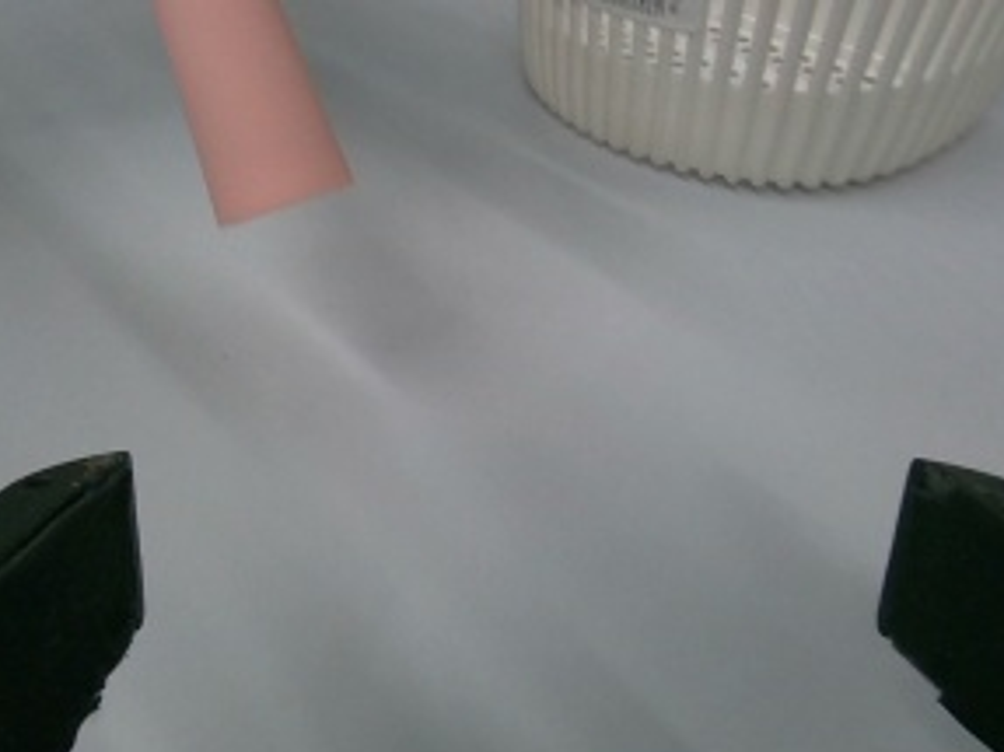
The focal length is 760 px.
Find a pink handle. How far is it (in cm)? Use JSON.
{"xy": [271, 155], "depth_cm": 13.9}
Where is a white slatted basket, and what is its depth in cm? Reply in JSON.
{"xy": [806, 96], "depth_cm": 19.0}
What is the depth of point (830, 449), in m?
0.160
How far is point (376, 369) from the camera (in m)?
0.190
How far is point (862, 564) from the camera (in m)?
0.143
